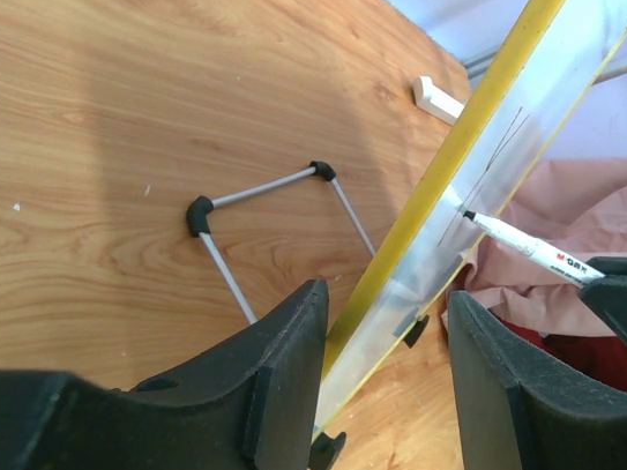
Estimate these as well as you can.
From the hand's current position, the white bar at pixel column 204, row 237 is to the left.
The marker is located 9.0cm from the end effector's fingertips.
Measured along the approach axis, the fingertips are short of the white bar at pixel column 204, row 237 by 9.6cm.
